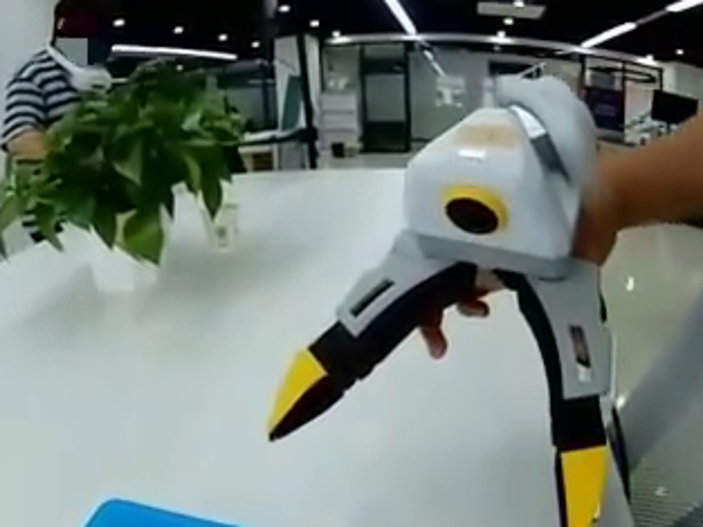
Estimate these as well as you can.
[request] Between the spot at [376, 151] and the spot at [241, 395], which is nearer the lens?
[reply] the spot at [241, 395]
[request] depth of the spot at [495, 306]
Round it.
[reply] roughly 58 centimeters
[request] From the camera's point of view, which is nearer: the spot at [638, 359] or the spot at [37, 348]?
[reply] the spot at [37, 348]
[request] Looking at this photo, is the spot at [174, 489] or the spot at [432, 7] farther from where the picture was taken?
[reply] the spot at [432, 7]
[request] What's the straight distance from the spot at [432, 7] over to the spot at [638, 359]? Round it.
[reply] roughly 486 centimeters
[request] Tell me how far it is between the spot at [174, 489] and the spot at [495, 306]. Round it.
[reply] roughly 44 centimeters
